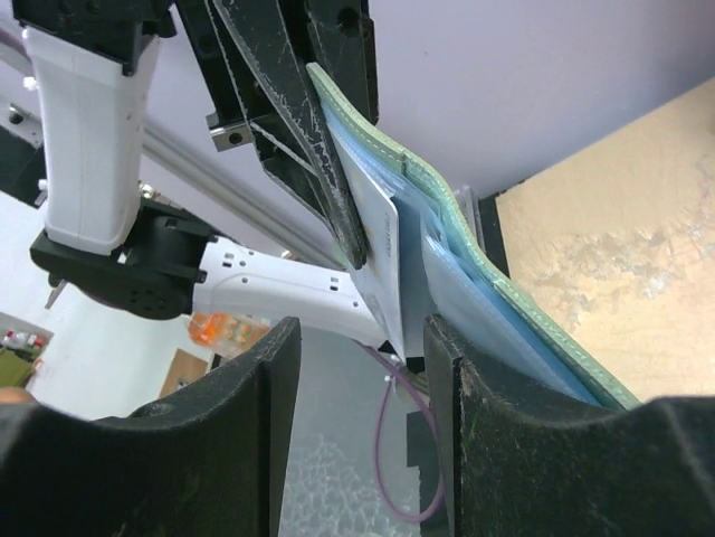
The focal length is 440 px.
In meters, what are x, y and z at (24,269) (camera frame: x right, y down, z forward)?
(-1.778, -0.028, 2.259)

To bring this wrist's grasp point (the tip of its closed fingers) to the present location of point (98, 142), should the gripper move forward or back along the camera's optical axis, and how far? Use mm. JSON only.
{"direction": "forward", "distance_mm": 135}

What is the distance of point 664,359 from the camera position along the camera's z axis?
0.395 meters

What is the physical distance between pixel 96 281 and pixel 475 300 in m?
0.359

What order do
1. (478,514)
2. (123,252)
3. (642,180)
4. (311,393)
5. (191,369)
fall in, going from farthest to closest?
(191,369)
(311,393)
(642,180)
(123,252)
(478,514)

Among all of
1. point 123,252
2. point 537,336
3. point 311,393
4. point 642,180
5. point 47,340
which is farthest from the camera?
point 47,340

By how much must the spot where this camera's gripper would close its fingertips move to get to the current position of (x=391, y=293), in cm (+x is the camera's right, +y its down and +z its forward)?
(1.0, -0.9, 0.3)

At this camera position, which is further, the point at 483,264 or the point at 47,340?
the point at 47,340

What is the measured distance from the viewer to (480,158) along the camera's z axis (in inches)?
25.79

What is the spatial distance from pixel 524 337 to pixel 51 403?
2.688 meters

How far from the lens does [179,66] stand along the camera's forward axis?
0.567 metres

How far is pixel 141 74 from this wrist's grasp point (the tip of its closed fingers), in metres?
0.222

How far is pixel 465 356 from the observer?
0.102 m

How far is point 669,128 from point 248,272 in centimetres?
50.5

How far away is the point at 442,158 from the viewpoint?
0.663 m

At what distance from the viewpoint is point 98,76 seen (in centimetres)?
24.6

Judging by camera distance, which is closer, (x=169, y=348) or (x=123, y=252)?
(x=123, y=252)

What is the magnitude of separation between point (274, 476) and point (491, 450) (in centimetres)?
5.6

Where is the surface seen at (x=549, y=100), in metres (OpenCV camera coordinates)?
(0.242, -0.229, 0.572)

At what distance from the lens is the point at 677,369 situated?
0.383 meters

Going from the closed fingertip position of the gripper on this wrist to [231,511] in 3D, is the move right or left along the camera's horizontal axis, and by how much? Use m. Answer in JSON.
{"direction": "left", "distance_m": 0.022}

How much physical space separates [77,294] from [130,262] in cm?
246.3

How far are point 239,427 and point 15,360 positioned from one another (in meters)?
2.704

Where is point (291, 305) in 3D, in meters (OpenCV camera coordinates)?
(-0.071, 0.030, 0.425)

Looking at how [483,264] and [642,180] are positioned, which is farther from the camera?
[642,180]

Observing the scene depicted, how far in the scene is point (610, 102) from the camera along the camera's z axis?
567 millimetres

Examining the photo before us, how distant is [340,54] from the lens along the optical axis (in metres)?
0.149
